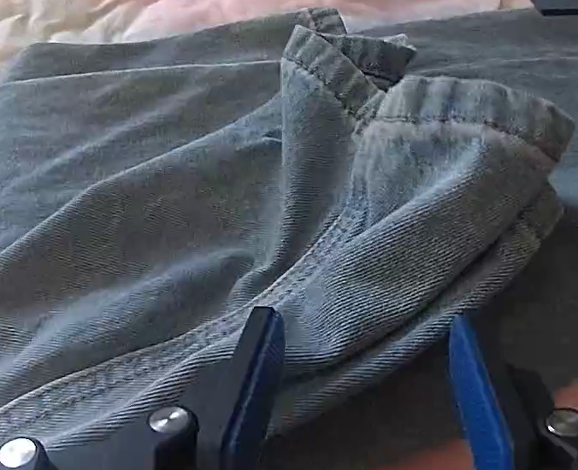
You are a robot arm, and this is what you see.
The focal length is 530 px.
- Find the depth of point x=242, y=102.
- 24 cm
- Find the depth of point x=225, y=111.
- 24 cm
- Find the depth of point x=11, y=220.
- 19 cm
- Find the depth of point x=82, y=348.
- 16 cm
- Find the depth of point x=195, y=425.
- 8 cm
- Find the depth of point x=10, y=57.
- 32 cm
